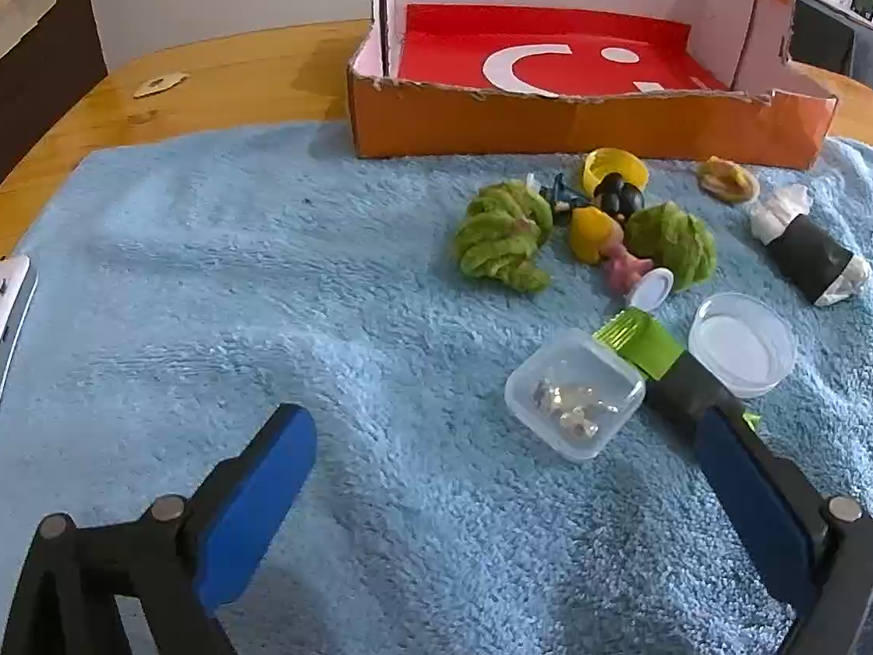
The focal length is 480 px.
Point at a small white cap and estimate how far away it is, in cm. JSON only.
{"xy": [651, 292], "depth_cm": 16.8}
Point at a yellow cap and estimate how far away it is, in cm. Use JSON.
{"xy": [613, 161], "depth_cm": 22.1}
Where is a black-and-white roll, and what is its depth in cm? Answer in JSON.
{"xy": [809, 252], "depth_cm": 18.3}
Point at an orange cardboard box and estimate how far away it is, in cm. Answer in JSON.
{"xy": [583, 127], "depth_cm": 23.2}
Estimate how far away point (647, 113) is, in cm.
22.8
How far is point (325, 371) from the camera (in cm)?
14.0
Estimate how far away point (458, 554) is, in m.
0.105
